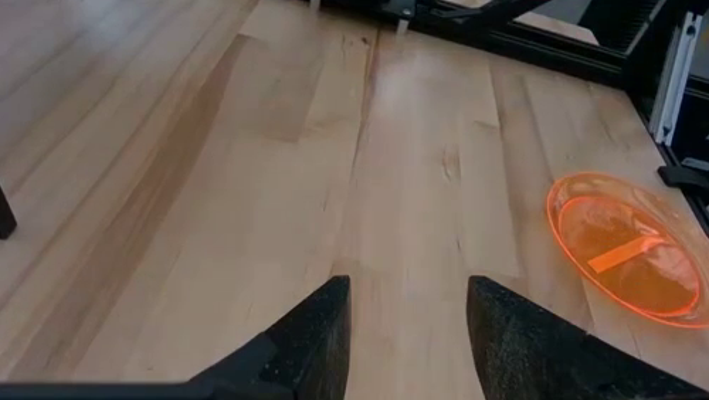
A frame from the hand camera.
(1) Check whether the distance from the camera to the orange plate at (634, 246) is below 20cm.
1. No
2. Yes
Solution: 1. No
(2) Is the spot at pixel (536, 226) farther from the camera than the spot at pixel (553, 335)?
1. No
2. Yes
Solution: 2. Yes
(3) Can you tell how far the spot at pixel (306, 292) is from the camera?
1. 219.3cm
2. 110.3cm
3. 55.5cm
4. 27.9cm
Solution: 4. 27.9cm
(4) Which is the far one, the spot at pixel (645, 162) or the spot at pixel (31, 97)?
1. the spot at pixel (645, 162)
2. the spot at pixel (31, 97)
Solution: 1. the spot at pixel (645, 162)
(5) How far is the spot at pixel (645, 162) away from the orange plate at (634, 246)?
1. 15.0cm
2. 58.5cm
3. 7.6cm
4. 29.7cm
Solution: 1. 15.0cm
